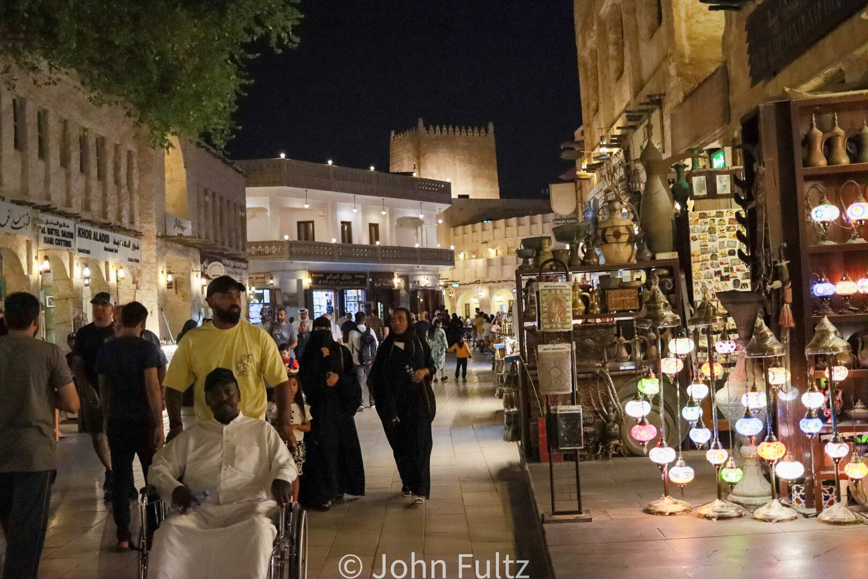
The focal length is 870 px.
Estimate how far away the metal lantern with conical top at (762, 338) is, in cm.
606.2
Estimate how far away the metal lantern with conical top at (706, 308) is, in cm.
670.3
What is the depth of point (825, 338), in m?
5.938
